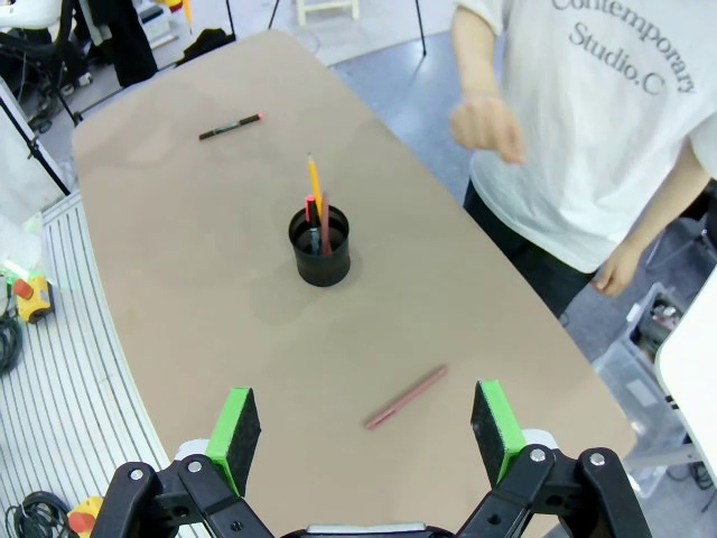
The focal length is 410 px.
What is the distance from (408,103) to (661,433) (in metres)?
2.086

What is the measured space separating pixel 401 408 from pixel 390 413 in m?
0.018

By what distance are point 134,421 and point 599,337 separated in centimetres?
169.4

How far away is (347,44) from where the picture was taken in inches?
91.98

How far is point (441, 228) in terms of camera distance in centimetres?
65.2

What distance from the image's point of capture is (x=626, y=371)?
134.5cm

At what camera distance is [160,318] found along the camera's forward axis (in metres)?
0.585

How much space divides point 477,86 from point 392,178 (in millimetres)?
240

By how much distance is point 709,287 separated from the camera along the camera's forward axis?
60.8 cm

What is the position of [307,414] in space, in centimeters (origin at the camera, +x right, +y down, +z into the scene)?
(-7.0, 18.2, 53.0)

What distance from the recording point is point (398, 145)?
72.8 centimetres

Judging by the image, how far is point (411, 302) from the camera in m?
0.599

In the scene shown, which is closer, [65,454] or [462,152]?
[65,454]

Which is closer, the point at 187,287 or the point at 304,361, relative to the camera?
the point at 304,361

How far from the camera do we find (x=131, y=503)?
7.4 centimetres

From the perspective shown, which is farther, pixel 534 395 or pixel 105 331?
pixel 105 331

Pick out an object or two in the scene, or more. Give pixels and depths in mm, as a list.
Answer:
- pen holder (322, 248): 583 mm

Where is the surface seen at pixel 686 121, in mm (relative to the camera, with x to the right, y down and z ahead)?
(426, -206, 377)
